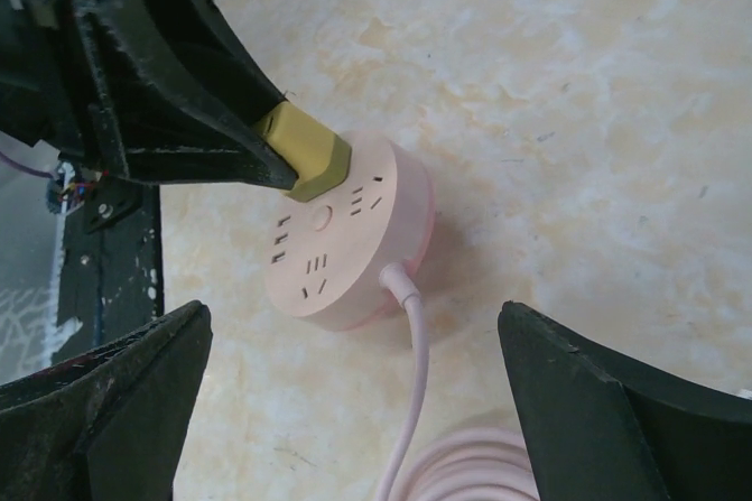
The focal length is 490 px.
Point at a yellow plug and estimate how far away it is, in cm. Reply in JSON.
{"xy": [303, 140], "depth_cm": 23.6}
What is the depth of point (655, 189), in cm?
25.7
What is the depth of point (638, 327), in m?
0.23
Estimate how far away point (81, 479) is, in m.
0.08
